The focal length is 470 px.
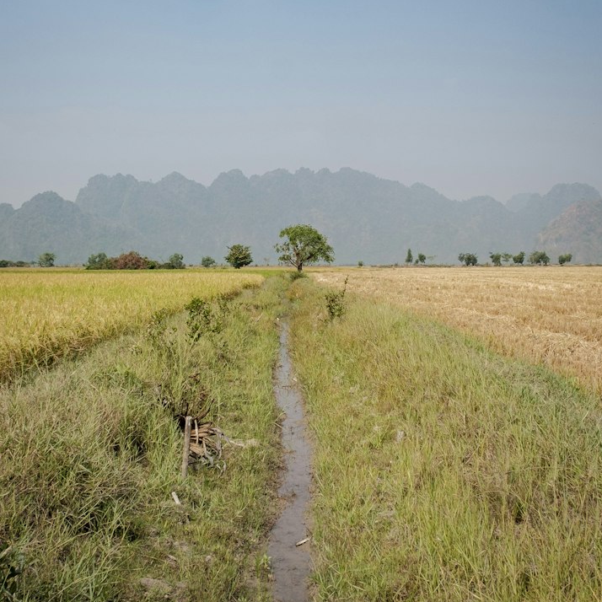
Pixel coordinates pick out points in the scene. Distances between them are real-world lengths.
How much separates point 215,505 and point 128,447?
1406mm

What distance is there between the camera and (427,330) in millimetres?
12972

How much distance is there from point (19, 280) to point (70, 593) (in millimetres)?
28599

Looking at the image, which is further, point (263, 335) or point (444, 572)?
point (263, 335)

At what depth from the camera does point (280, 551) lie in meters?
5.61

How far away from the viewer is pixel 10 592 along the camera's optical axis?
10.5 feet

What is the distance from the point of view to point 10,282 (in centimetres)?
2513

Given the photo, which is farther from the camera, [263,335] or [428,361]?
[263,335]

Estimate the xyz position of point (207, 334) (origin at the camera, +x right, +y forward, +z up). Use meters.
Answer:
(-2.61, 13.22, -0.92)

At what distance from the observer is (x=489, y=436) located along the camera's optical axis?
607 centimetres

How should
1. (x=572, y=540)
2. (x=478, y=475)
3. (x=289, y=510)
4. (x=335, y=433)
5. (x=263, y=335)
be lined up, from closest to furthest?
(x=572, y=540)
(x=478, y=475)
(x=289, y=510)
(x=335, y=433)
(x=263, y=335)

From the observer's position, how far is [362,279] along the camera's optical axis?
178ft

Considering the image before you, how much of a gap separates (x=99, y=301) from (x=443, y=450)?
12.8 metres

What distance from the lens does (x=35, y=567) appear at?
373 cm

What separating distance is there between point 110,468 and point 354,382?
6220 mm

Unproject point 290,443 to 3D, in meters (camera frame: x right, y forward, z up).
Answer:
(-0.20, 8.82, -2.60)

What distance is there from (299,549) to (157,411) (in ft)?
9.94

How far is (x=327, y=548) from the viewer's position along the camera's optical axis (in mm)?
5306

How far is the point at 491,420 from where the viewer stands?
6.32m

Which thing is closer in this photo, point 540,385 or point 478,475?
point 478,475

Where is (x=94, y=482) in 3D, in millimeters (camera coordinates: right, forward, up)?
(-2218, 5163, -1940)

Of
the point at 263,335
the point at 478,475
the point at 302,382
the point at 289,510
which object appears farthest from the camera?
the point at 263,335

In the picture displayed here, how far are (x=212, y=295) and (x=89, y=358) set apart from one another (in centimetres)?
1418
